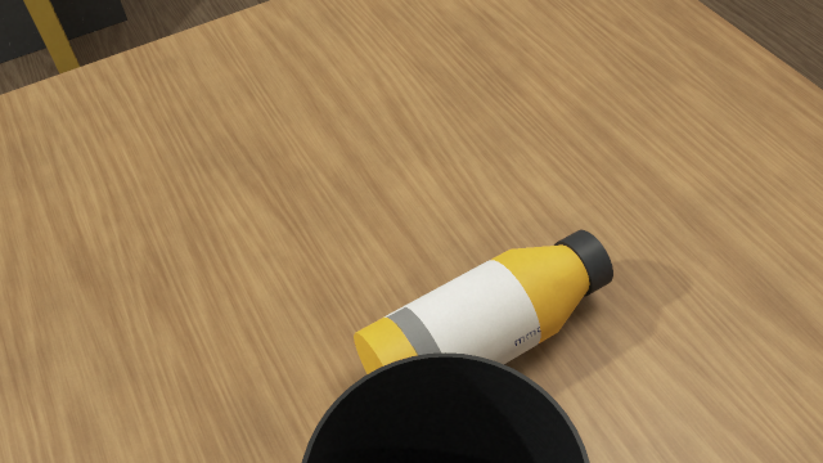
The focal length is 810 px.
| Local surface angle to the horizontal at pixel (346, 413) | 90 deg |
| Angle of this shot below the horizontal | 50 deg |
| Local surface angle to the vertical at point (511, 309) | 56 deg |
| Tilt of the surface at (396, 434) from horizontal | 89 deg |
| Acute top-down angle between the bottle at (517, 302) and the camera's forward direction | 62 deg |
